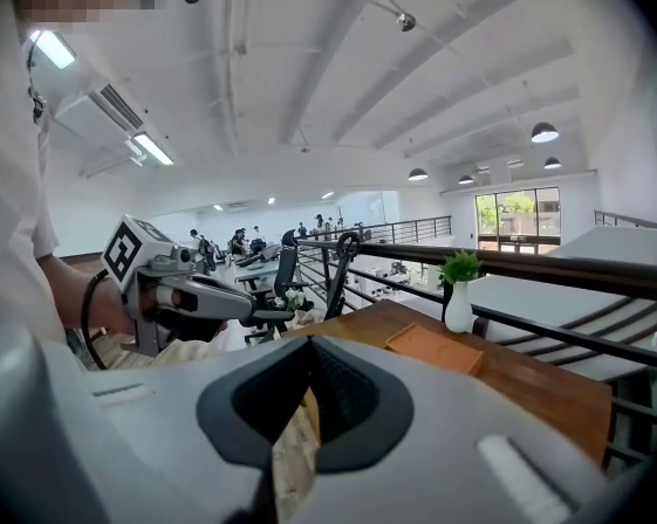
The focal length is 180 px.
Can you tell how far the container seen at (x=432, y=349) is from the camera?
Roughly 17.9 in.
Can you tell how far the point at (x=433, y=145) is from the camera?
Roughly 179.9 in.
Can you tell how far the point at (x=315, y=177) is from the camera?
Roughly 183.4 in.
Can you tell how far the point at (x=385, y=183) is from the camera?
Roughly 213.6 in.
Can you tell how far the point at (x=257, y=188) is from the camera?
Roughly 166.1 in.
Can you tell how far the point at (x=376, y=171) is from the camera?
Roughly 204.8 in.
